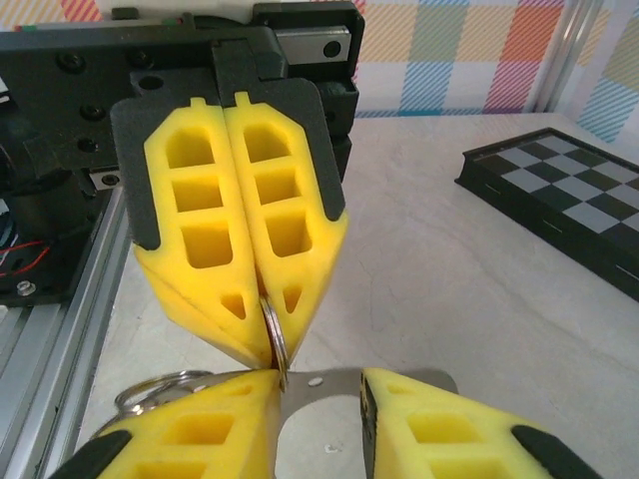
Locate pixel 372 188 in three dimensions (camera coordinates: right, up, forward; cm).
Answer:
(7.4, 6.7, 49.9)

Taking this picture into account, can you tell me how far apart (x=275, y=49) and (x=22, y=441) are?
29.4 centimetres

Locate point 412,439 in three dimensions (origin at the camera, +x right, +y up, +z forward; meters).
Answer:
(0.015, -0.031, 0.061)

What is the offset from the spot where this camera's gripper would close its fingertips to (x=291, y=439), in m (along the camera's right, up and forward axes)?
(-0.017, -0.098, 0.167)

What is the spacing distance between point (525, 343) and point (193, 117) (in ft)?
1.082

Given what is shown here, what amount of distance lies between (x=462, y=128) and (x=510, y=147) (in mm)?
152

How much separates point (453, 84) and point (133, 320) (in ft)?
2.190

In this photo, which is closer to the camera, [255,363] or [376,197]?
[255,363]

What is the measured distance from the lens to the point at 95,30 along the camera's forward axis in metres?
0.107

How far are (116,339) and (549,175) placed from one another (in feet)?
1.596

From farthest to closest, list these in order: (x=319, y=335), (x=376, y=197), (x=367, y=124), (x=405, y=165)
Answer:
1. (x=367, y=124)
2. (x=405, y=165)
3. (x=376, y=197)
4. (x=319, y=335)

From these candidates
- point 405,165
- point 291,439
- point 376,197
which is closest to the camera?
point 291,439

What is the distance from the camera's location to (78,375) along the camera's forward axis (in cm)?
29.1

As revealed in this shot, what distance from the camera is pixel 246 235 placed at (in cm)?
9.3

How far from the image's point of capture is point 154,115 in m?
0.096

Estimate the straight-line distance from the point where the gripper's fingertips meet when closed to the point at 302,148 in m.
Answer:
0.059

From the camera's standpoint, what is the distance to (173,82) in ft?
0.346

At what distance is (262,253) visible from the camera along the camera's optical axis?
93 millimetres

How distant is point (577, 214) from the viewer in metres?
0.402

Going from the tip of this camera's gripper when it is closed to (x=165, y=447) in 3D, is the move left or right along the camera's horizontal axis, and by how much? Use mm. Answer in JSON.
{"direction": "left", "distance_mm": 24}

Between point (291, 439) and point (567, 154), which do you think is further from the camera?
point (567, 154)

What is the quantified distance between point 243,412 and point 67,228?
0.386 meters

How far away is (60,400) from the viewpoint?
0.277 meters

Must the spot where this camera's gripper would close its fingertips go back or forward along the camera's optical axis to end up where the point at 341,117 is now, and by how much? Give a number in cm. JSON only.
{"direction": "forward", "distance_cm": 5.3}

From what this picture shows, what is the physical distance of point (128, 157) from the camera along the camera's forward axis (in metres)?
0.091

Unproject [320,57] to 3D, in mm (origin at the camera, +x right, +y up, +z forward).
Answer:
(2, 62, 133)

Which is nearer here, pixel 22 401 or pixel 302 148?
pixel 302 148
